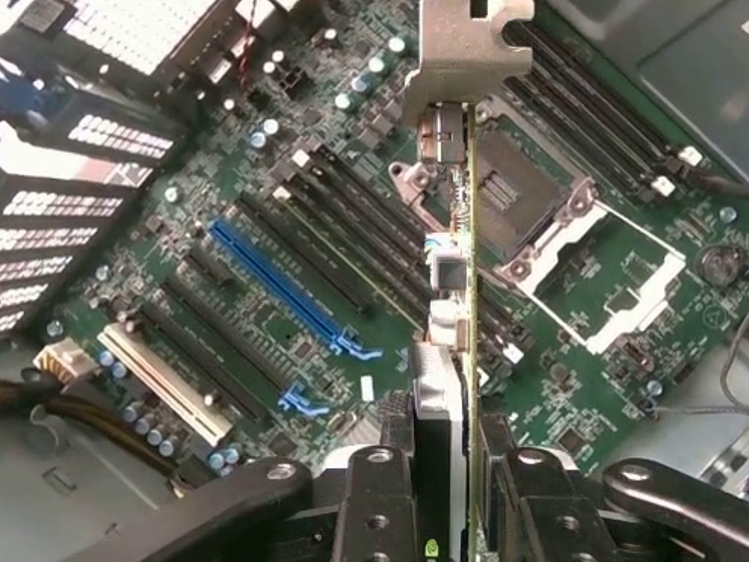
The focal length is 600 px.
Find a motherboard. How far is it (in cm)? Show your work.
Pixel: (248, 316)
Edges: (210, 465), (595, 50)
Size in pixels = √((595 − 210)² + (465 − 50)²) = 566 px
Actual size ≈ 30.5 cm
Distance from the camera = focal length × actual size ÷ size in pixels = 600 × 30.5 ÷ 566 = 32.3 cm
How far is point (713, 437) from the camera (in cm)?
33.5
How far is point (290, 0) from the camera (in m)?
0.291
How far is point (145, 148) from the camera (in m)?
0.292
